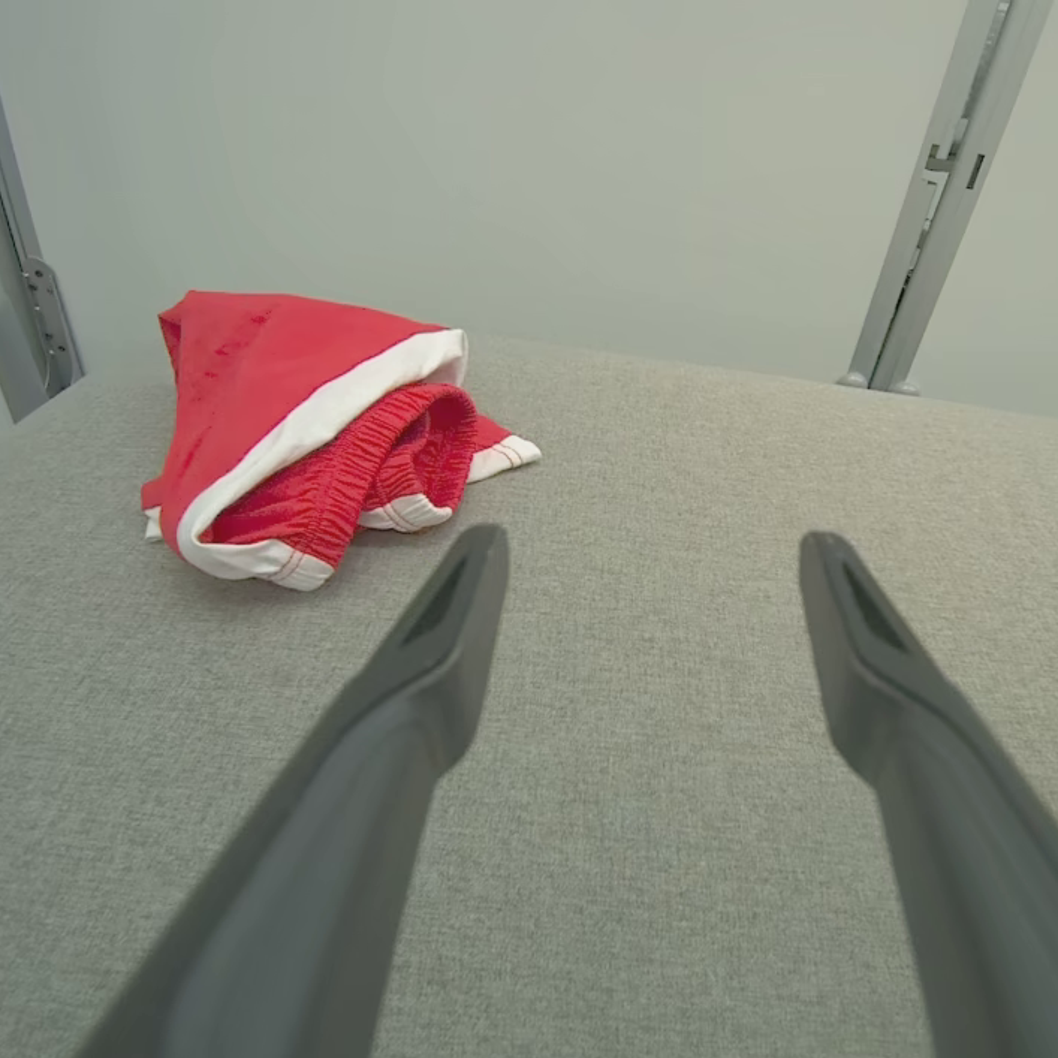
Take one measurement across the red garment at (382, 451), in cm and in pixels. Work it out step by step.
Physical size ~ 15.1 cm
Edges: (176, 430), (518, 465)
Apparent size = sqrt((518 - 176)**2 + (465 - 430)**2) = 344 px
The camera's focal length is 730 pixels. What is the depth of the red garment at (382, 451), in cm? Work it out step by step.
Depth = focal length * physical size / apparent size = 730 * 15.1 / 344 = 32.0 cm
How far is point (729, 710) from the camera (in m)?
0.270
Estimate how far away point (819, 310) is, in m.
0.851
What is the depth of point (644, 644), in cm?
28.8
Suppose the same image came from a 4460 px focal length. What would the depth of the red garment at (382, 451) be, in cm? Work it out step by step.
Depth = focal length * physical size / apparent size = 4460 * 15.1 / 344 = 195.8 cm
